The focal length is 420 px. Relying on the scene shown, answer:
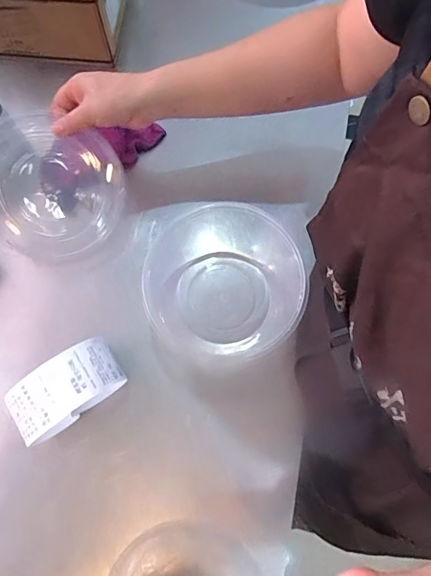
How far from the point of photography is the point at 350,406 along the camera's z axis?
0.378 m

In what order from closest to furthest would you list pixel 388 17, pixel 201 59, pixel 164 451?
pixel 388 17 < pixel 201 59 < pixel 164 451

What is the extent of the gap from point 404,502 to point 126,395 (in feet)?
0.960

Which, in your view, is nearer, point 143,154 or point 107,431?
point 107,431

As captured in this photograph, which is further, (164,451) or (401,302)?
(164,451)

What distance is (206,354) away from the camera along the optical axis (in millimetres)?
496

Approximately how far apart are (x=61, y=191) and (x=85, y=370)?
0.240 m

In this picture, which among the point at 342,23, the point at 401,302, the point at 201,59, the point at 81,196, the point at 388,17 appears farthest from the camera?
the point at 81,196

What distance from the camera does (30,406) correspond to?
422mm

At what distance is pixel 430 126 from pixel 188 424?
1.263 ft

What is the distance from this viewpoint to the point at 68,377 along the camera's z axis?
42.3cm

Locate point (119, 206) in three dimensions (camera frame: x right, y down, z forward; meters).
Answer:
(-0.130, -0.110, 0.546)

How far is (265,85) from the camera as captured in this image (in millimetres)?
410

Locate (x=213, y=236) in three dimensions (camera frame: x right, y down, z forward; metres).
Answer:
(-0.004, -0.067, 0.531)

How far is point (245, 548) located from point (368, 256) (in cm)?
35.9

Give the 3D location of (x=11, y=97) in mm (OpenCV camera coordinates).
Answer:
(-332, -311, 642)

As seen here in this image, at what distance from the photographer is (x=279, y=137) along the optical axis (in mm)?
573

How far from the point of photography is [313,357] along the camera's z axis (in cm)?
41.0

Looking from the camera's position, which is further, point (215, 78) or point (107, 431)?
point (107, 431)

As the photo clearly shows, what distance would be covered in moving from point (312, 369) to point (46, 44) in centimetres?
56.0

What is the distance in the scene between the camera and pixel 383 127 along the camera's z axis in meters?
0.236

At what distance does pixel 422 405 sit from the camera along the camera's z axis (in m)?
0.242

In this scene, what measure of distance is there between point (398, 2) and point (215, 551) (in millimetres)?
515
